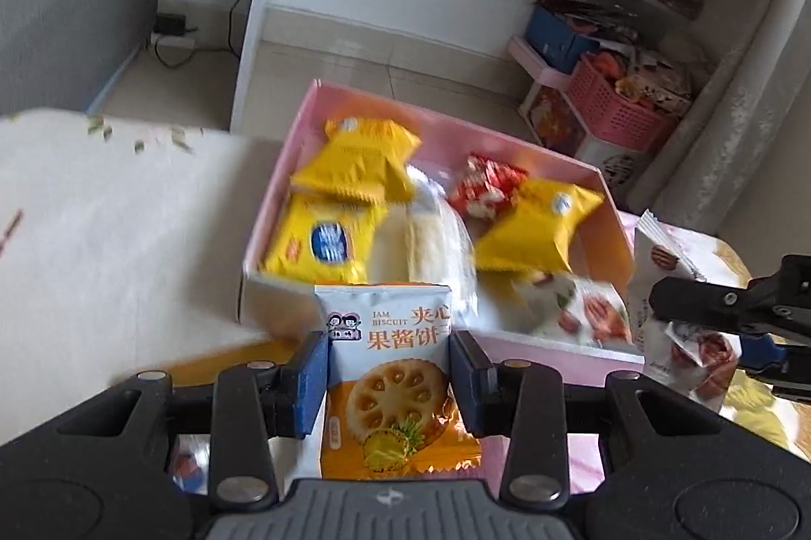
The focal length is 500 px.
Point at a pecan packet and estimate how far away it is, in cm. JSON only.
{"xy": [589, 316], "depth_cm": 25.6}
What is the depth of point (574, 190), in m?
0.343
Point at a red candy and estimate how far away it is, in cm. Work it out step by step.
Pixel: (486, 186)
Edge pixels: (459, 176), (510, 203)
Span in the image = √((510 - 459)² + (203 - 176)²) = 58 px
True span ≈ 4.1 cm
Depth = focal length · true span / span in the image = 500 · 4.1 / 58 = 35.3 cm
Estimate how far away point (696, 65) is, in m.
0.858
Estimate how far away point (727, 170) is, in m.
0.781
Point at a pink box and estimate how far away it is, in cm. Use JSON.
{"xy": [286, 163], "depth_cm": 28.4}
